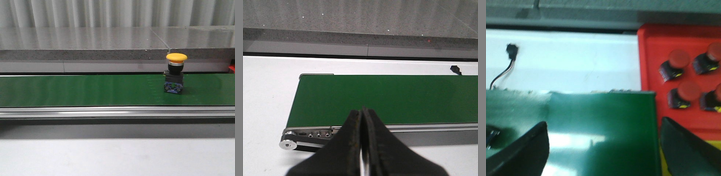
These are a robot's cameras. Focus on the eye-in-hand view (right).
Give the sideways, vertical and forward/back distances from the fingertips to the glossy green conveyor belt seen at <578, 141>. That's 4.2 centimetres left, 11.4 centimetres down and 13.7 centimetres forward.
